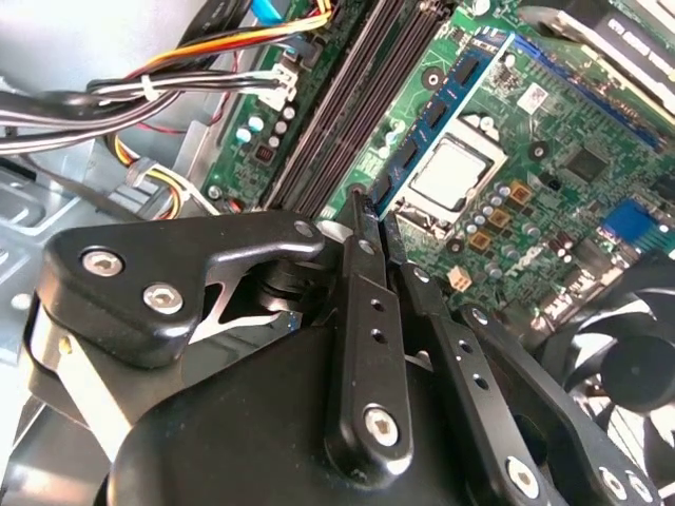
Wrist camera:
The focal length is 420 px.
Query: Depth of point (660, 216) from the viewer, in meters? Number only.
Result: 0.237
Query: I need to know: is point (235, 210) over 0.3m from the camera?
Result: Nope
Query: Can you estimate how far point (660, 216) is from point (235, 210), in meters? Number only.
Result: 0.248
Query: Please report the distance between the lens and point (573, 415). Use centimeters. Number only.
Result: 9.4
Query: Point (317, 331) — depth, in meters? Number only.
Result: 0.091
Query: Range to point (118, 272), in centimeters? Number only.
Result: 7.6
